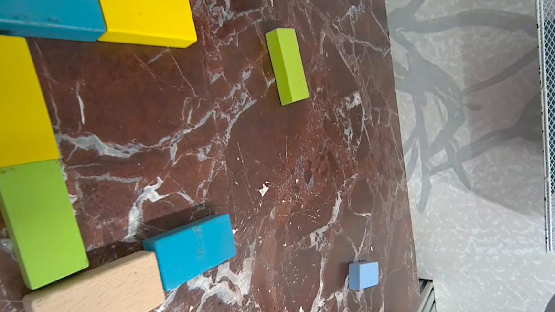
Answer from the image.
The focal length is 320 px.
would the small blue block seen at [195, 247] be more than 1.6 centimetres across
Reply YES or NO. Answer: YES
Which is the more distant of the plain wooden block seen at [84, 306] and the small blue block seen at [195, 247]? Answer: The small blue block
